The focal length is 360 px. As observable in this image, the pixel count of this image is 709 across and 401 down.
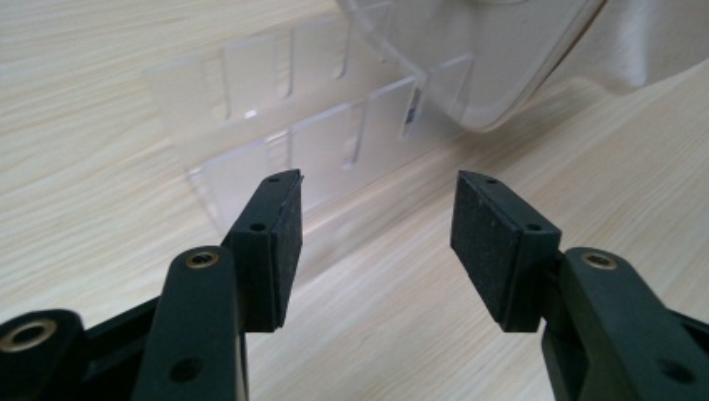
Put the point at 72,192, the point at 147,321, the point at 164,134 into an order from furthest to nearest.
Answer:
1. the point at 164,134
2. the point at 72,192
3. the point at 147,321

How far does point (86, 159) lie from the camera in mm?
213

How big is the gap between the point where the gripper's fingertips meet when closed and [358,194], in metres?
0.10

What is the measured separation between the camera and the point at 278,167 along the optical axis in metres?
0.15

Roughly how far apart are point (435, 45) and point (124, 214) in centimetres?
19.6

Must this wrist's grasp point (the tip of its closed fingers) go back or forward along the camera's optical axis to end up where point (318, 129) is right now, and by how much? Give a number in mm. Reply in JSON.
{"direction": "forward", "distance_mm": 38}

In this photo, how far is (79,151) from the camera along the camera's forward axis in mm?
216

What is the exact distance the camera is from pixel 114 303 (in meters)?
0.17

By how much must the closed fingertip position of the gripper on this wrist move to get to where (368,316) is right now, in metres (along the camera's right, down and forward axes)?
(-0.003, 0.052, 0.058)

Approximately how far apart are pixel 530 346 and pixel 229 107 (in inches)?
7.56

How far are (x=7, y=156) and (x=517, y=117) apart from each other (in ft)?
1.07

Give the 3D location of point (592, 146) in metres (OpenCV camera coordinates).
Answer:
(0.166, -0.038, 0.252)

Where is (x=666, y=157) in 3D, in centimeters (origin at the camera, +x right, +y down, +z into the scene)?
(21.6, -3.0, 25.0)

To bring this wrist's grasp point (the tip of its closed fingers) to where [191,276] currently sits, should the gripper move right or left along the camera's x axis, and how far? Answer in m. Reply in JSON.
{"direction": "left", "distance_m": 0.041}

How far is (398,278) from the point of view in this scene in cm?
18.2

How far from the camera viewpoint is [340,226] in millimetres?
198

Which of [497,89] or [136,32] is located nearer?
[497,89]

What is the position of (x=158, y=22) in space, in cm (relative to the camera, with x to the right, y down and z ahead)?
(-16.7, -15.1, 30.6)

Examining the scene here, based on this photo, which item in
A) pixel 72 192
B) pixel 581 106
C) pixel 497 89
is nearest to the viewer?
pixel 497 89

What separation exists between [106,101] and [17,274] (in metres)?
0.13

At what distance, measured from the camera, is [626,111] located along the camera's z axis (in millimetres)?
279

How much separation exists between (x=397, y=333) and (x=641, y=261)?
0.14 meters

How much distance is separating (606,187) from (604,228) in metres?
0.03

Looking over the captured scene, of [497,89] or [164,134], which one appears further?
[164,134]

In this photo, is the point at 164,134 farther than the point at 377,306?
Yes

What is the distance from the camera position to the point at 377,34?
226 mm

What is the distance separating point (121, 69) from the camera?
265 millimetres
